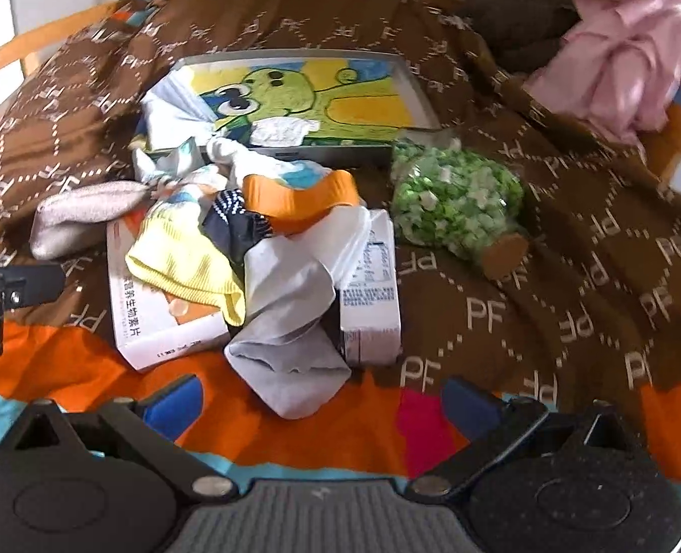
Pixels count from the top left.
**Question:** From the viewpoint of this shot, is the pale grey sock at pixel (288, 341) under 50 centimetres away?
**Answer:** yes

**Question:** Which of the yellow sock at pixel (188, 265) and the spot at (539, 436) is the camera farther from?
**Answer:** the yellow sock at pixel (188, 265)

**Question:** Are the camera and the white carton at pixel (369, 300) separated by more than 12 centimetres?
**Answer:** yes

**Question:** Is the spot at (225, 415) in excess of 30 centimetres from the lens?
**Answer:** no

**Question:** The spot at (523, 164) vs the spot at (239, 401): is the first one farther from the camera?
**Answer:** yes

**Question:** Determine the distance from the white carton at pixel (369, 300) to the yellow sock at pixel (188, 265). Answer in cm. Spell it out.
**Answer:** thirteen centimetres

